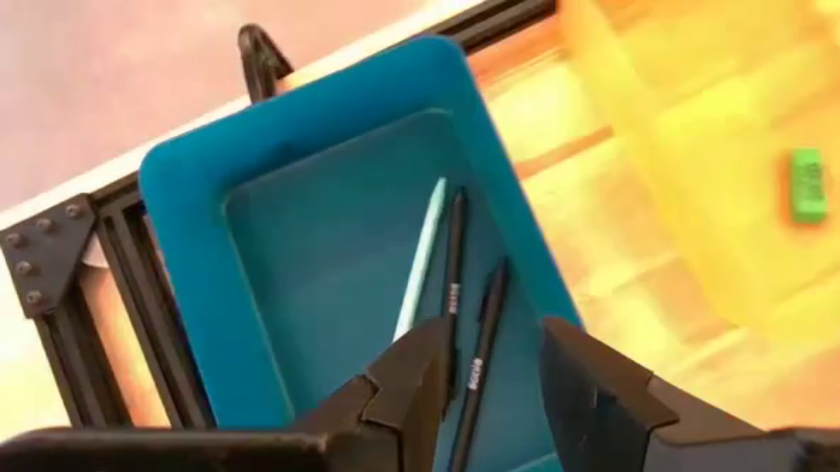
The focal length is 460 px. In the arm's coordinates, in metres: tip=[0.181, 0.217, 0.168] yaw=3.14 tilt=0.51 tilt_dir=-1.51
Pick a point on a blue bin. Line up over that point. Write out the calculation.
Blue bin: at (288, 190)
Spot straight below the gripper: (486, 336)
Error right in the picture: about -0.131 m
Error up in the picture: about 0.098 m
Picture right, in the arm's axes = (cos(yaw), sin(yaw)) = (cos(3.14), sin(3.14)) = (-1.000, 0.002)
Picture up, in the arm's axes = (-sin(yaw), cos(yaw)) = (-0.002, -1.000)
Move = error right * picture right + error up * picture up = -0.131 * (-1.000, 0.002) + 0.098 * (-0.002, -1.000) = (0.131, -0.098) m
Target = tip + move = (0.181, 0.217) + (0.131, -0.098) = (0.312, 0.119) m
Length of the move = sqrt(0.131^2 + (-0.098)^2) = 0.164 m
Already lined up (within 0.02 m)? 0.164 >= 0.02, so no
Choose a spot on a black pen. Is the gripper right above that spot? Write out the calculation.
Black pen: at (492, 304)
Spot straight below the gripper: (486, 336)
Error right in the picture: about 0.004 m
Error up in the picture: about 0.020 m
Picture right, in the arm's axes = (cos(yaw), sin(yaw)) = (cos(3.14), sin(3.14)) = (-1.000, 0.002)
Picture up, in the arm's axes = (-sin(yaw), cos(yaw)) = (-0.002, -1.000)
Move = error right * picture right + error up * picture up = 0.004 * (-1.000, 0.002) + 0.020 * (-0.002, -1.000) = (-0.004, -0.020) m
Target = tip + move = (0.181, 0.217) + (-0.004, -0.020) = (0.177, 0.197) m
Length of the move = sqrt((-0.004)^2 + (-0.020)^2) = 0.02040 m
Lined up (within 0.02 m)? 0.02040 >= 0.02, so no
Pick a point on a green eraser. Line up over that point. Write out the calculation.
Green eraser: at (808, 179)
Spot straight below the gripper: (486, 336)
Error right in the picture: about 0.206 m
Error up in the picture: about 0.096 m
Picture right, in the arm's axes = (cos(yaw), sin(yaw)) = (cos(3.14), sin(3.14)) = (-1.000, 0.002)
Picture up, in the arm's axes = (-sin(yaw), cos(yaw)) = (-0.002, -1.000)
Move = error right * picture right + error up * picture up = 0.206 * (-1.000, 0.002) + 0.096 * (-0.002, -1.000) = (-0.206, -0.096) m
Target = tip + move = (0.181, 0.217) + (-0.206, -0.096) = (-0.025, 0.121) m
Length of the move = sqrt((-0.206)^2 + (-0.096)^2) = 0.227 m
Already lined up (within 0.02 m)? 0.227 >= 0.02, so no
